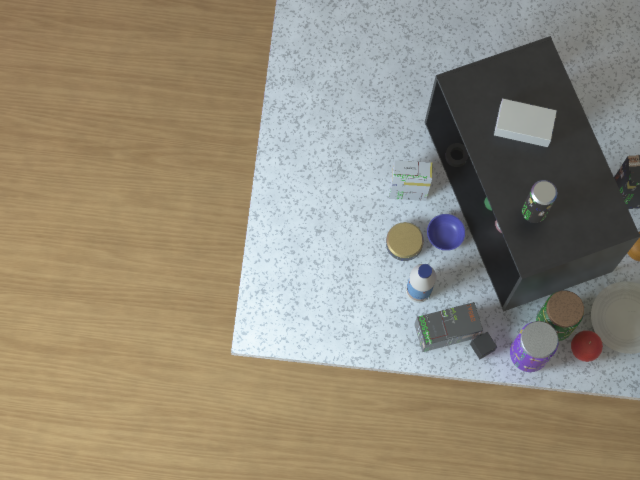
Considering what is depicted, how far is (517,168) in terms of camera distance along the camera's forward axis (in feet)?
10.510

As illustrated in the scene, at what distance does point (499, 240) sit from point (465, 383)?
2.573 ft

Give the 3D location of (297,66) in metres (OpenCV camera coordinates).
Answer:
(-0.053, -0.411, 3.570)

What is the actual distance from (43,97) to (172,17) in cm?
44.4

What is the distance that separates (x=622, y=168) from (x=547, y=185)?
0.384 m

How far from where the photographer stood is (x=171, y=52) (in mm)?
4388

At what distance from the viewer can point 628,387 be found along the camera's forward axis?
132.58 inches

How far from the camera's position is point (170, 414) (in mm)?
4089

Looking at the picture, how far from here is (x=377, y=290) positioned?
134.62 inches

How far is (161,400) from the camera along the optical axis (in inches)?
161.39

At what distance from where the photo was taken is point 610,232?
10.392 ft

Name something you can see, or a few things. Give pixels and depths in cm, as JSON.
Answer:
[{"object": "jar", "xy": [562, 312], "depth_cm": 326.6}, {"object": "cube", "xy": [483, 345], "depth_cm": 334.6}]

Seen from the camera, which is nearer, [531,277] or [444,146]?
[531,277]

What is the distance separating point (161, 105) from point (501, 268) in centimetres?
133.8

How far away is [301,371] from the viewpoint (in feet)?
13.548

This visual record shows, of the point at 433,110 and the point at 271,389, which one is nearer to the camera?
the point at 433,110

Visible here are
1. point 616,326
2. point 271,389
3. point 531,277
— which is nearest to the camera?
point 531,277

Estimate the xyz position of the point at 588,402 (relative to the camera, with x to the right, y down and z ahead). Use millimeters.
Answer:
(735, 445, 4121)
